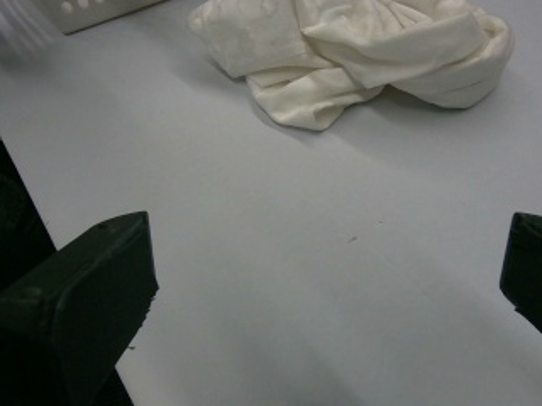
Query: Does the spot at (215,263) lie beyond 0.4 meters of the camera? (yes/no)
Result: no
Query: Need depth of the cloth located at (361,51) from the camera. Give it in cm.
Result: Estimated at 21.6 centimeters.
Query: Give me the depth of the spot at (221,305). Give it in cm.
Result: Depth: 16.8 centimeters.
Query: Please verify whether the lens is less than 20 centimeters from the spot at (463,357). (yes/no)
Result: yes
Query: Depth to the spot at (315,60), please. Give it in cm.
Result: Estimated at 24.6 centimeters.
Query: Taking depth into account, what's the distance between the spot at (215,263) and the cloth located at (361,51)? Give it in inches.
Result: It's about 5.8 inches.
